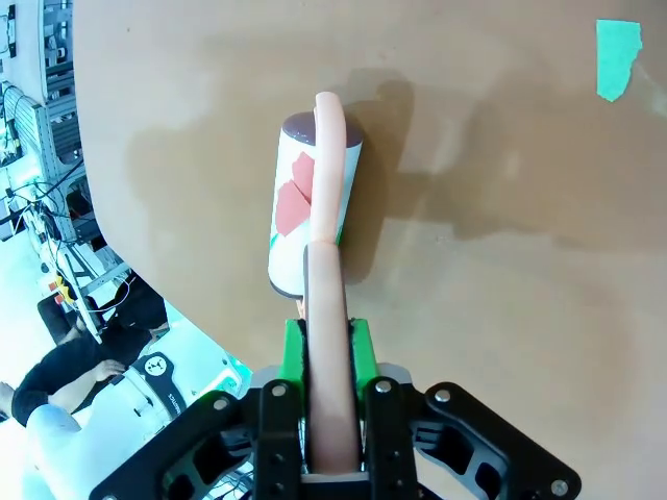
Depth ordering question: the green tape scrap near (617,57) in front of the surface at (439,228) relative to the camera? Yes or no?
Yes.
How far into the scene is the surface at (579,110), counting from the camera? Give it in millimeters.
About 126 millimeters.
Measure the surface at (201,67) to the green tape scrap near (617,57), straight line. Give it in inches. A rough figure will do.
It comes to 10 inches.
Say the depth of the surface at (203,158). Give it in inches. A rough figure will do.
Somewhere near 11 inches.
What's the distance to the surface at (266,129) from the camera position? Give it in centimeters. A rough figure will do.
It's about 23 centimeters away.
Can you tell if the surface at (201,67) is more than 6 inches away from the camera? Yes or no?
Yes.
